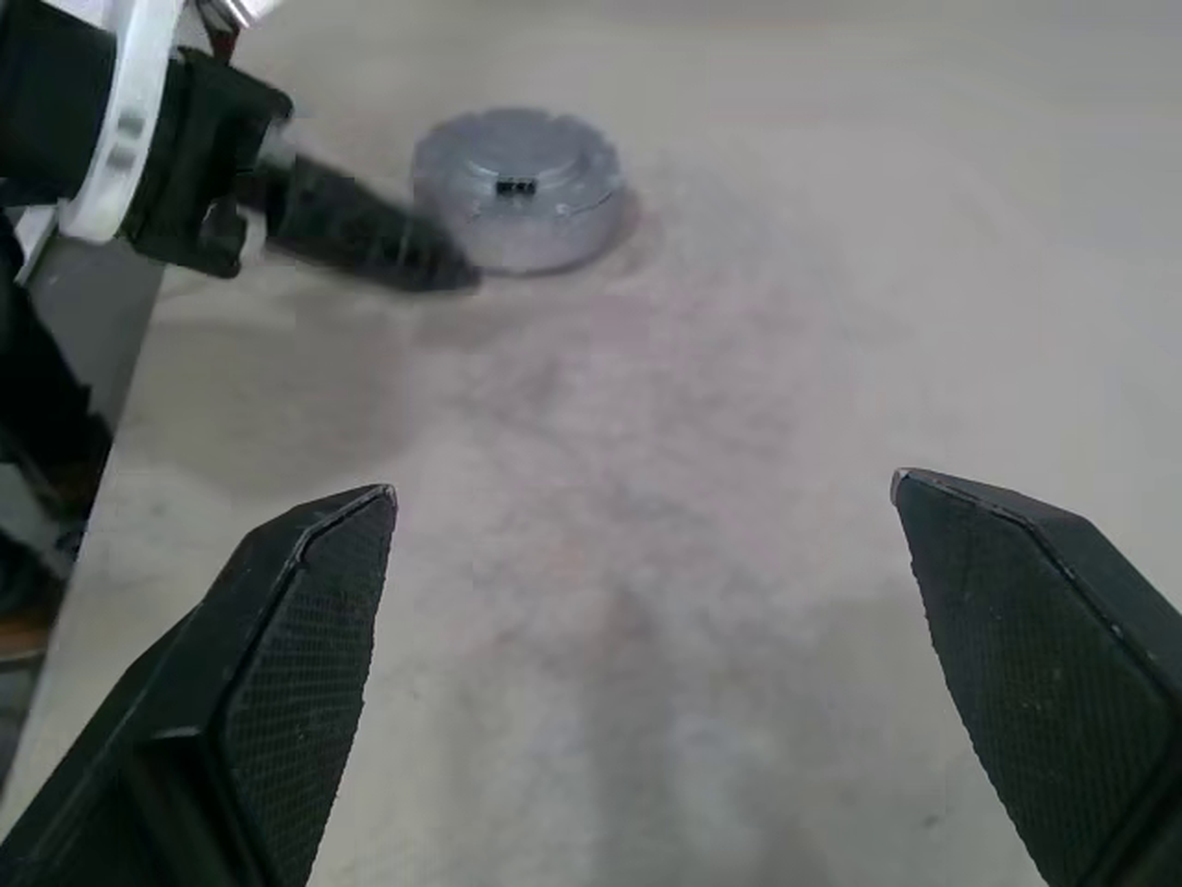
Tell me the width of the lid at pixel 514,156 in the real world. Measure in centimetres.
Something like 9.5 centimetres.

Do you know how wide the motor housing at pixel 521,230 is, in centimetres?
Looks like 9.4 centimetres.

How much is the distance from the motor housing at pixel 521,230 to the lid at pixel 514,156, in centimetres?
About 3.7 centimetres, straight-line.

